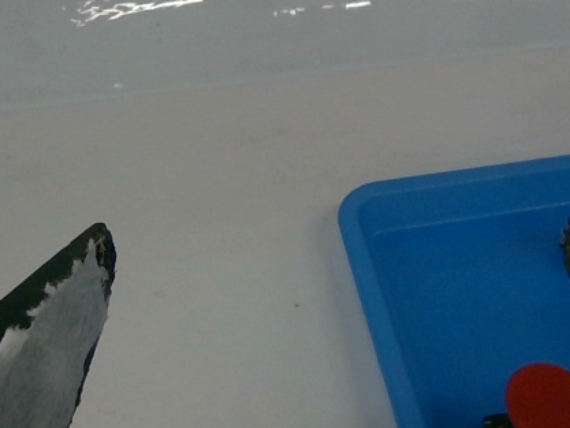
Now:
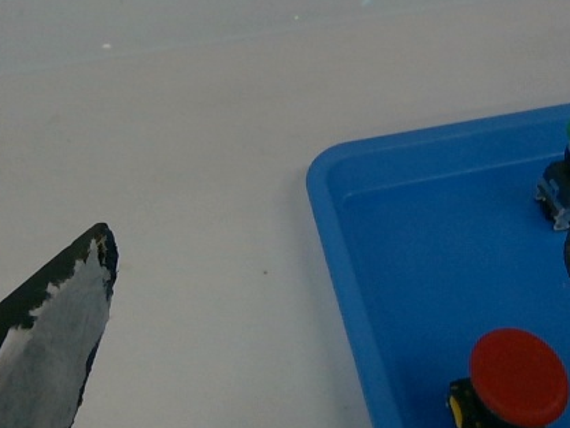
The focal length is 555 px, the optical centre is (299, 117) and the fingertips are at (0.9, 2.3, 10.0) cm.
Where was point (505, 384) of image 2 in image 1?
[542, 415]
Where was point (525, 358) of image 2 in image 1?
[561, 391]
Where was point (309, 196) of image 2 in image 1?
[341, 232]
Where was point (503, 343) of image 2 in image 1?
[538, 377]
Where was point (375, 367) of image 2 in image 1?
[408, 401]
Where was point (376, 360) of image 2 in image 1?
[409, 395]
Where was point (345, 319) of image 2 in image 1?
[377, 353]
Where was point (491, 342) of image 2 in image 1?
[526, 375]
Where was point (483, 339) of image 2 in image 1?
[517, 373]
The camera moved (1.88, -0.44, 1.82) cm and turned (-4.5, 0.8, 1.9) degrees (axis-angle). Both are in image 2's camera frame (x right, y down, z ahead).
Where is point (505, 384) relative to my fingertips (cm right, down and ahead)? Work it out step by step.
Match in image 1: (542, 415)
Lens distortion: small
Corrected for the turn = (542, 415) rotated by (4.5, -0.8, -1.9) degrees = (533, 352)
Disparity in y = 352 - 384 = -32 px
Pixels from centre = 352 - 117 = 235 px
Depth = (focal length * move down - pixels from centre * move ahead) / disparity = (555 * (-0.44) - 235 * 1.82) / (-32) = (-244.2 - 427.7) / (-32) = -671.9 / (-32) = 21.0 cm
Right of the camera = (x - centre x) * depth / focal length = (505 - 299) * 21.0 / 555 = 7.8 cm
Down from the camera = (y - centre y) * depth / focal length = (384 - 117) * 21.0 / 555 = 10.1 cm
From the fingertips = (right, down, depth) - fingertips = (7.8, 10.1, 21.0) - (0.9, 2.3, 10.0) = (6.9, 7.8, 11.0) cm
If I closed now, would that point be between the fingertips? no
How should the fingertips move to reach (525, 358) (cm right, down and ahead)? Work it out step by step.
Match in image 1: (561, 391)
Lens distortion: small
Corrected for the turn = (561, 391) rotated by (4.5, -0.8, -1.9) degrees = (551, 329)
Disparity in y = 329 - 358 = -29 px
Pixels from centre = 329 - 117 = 212 px
Depth = (focal length * move down - pixels from centre * move ahead) / disparity = (555 * (-0.44) - 212 * 1.82) / (-29) = (-244.2 - 385.84) / (-29) = -630.04 / (-29) = 21.7 cm
Right of the camera: about 8.9 cm
Down from the camera: about 9.6 cm
From the fingertips = (right, down, depth) - fingertips = (8.9, 9.6, 21.7) - (0.9, 2.3, 10.0) = (8.0, 7.3, 11.7) cm
If I closed now, would that point be between the fingertips? no
